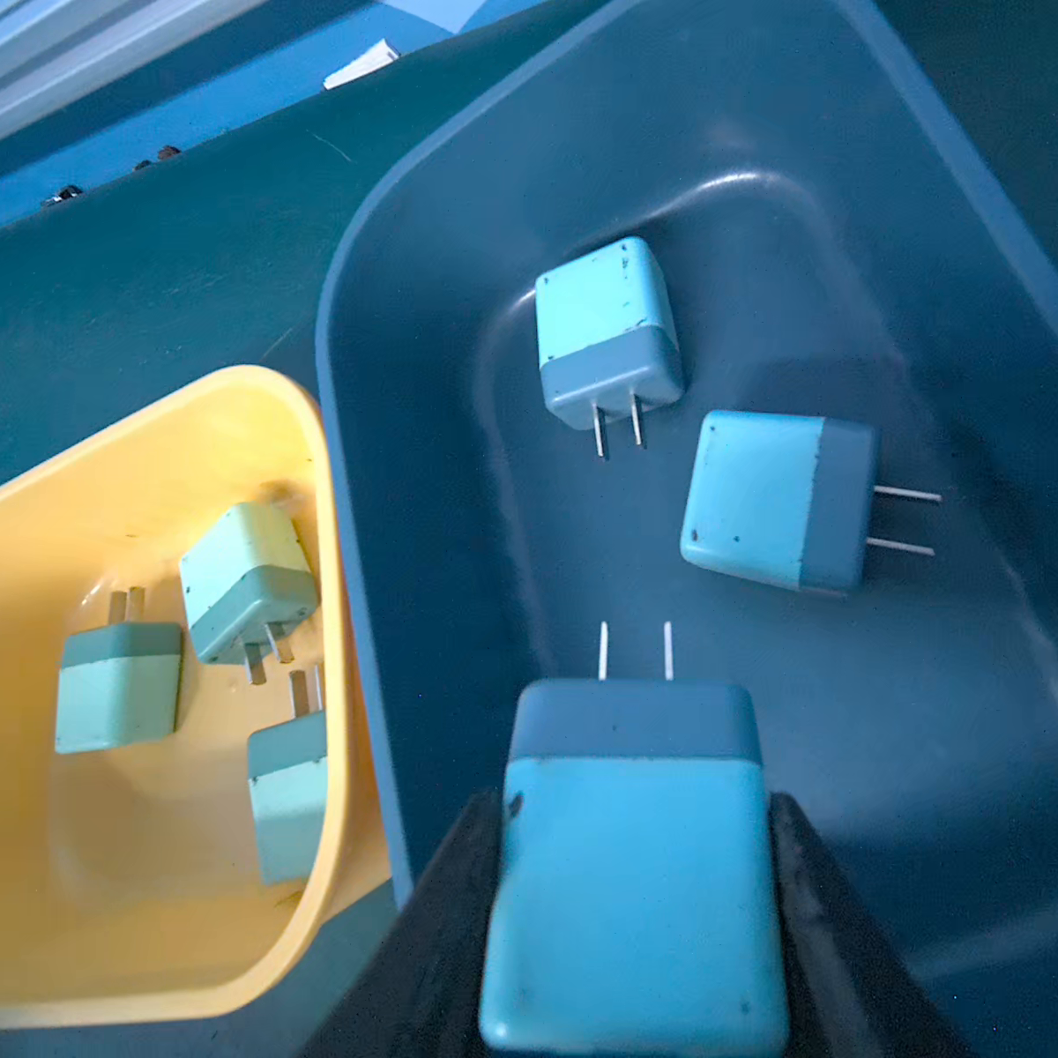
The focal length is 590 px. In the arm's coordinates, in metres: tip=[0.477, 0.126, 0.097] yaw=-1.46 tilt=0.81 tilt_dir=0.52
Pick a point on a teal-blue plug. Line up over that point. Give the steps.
Teal-blue plug: pixel (637, 871)
Where the gripper would land: (641, 845)
Error right in the picture ~ 0.011 m
Error up in the picture ~ 0.005 m, ignoring height (the point only appears below the landing spot because of the viewpoint)
Picture right, in the arm's axes = (cos(yaw), sin(yaw)) = (cos(-1.46), sin(-1.46)) = (0.111, -0.994)
Picture up, in the arm's axes = (-sin(yaw), cos(yaw)) = (0.994, 0.111)
Move = error right * picture right + error up * picture up = 0.011 * (0.111, -0.994) + 0.005 * (0.994, 0.111) = (0.006, -0.010) m
New position = tip + move = (0.477, 0.126) + (0.006, -0.010) = (0.483, 0.116) m
Distance to move = sqrt(0.006**2 + (-0.010)**2) = 0.012 m
Lined up to begin with (within 0.02 m)? 0.012 < 0.02, so yes
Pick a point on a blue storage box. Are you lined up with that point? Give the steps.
Blue storage box: pixel (407, 459)
Where the gripper would land: (641, 845)
Error right in the picture ~ -0.087 m
Error up in the picture ~ 0.082 m
Picture right, in the arm's axes = (cos(yaw), sin(yaw)) = (cos(-1.46), sin(-1.46)) = (0.111, -0.994)
Picture up, in the arm's axes = (-sin(yaw), cos(yaw)) = (0.994, 0.111)
Move = error right * picture right + error up * picture up = -0.087 * (0.111, -0.994) + 0.082 * (0.994, 0.111) = (0.072, 0.096) m
New position = tip + move = (0.477, 0.126) + (0.072, 0.096) = (0.549, 0.222) m
Distance to move = sqrt(0.072**2 + 0.096**2) = 0.120 m
Lined up (within 0.02 m)? 0.120 >= 0.02, so no
